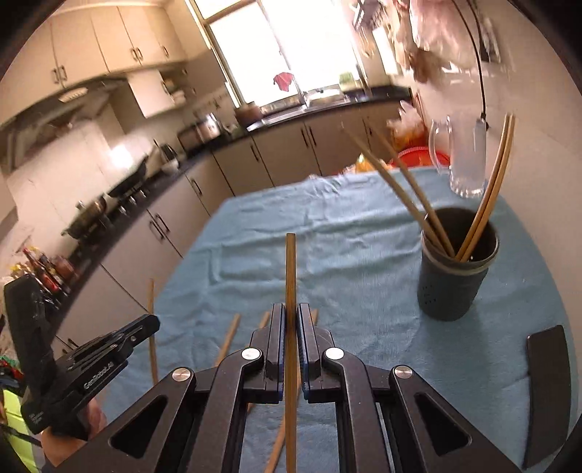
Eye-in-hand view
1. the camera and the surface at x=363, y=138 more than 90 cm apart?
Yes.
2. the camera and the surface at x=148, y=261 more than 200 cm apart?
No.
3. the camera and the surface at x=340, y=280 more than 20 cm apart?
Yes.
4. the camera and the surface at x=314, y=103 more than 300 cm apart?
No.
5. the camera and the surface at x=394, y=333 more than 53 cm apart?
No.
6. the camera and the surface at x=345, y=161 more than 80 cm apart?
Yes.
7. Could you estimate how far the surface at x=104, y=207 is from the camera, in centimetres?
90.4
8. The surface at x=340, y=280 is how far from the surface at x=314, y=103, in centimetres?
145.2
